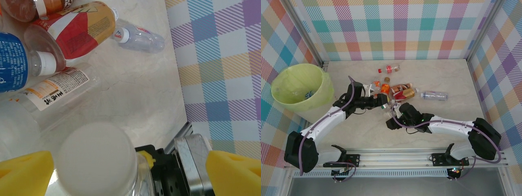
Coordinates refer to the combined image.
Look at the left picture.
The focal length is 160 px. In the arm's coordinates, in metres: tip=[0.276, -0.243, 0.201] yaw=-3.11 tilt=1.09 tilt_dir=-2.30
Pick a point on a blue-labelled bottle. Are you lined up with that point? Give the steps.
Blue-labelled bottle: pixel (14, 61)
Spot straight below the gripper: (26, 149)
Error right in the image ≈ -0.032 m
Error up in the image ≈ 0.085 m
Image right, in the arm's axes = (cos(yaw), sin(yaw)) = (cos(-3.11), sin(-3.11)) = (-1.000, -0.032)
Image up, in the arm's axes = (-sin(yaw), cos(yaw)) = (0.032, -1.000)
Move = error right × image right + error up × image up = -0.032 × (-1.000, -0.032) + 0.085 × (0.032, -1.000) = (0.035, -0.084) m
Target = tip + move = (0.276, -0.243) + (0.035, -0.084) = (0.311, -0.327) m
Length of the move = √(0.035² + (-0.084)²) = 0.091 m
Lined up (within 0.02 m)? 0.091 ≥ 0.02, so no
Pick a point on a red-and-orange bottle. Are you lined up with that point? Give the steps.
Red-and-orange bottle: pixel (78, 28)
Spot straight below the gripper: (26, 149)
Error right in the image ≈ 0.030 m
Error up in the image ≈ 0.155 m
Image right, in the arm's axes = (cos(yaw), sin(yaw)) = (cos(-3.11), sin(-3.11)) = (-1.000, -0.032)
Image up, in the arm's axes = (-sin(yaw), cos(yaw)) = (0.032, -1.000)
Move = error right × image right + error up × image up = 0.030 × (-1.000, -0.032) + 0.155 × (0.032, -1.000) = (-0.025, -0.156) m
Target = tip + move = (0.276, -0.243) + (-0.025, -0.156) = (0.251, -0.399) m
Length of the move = √((-0.025)² + (-0.156)²) = 0.158 m
Lined up (within 0.02 m)? 0.158 ≥ 0.02, so no
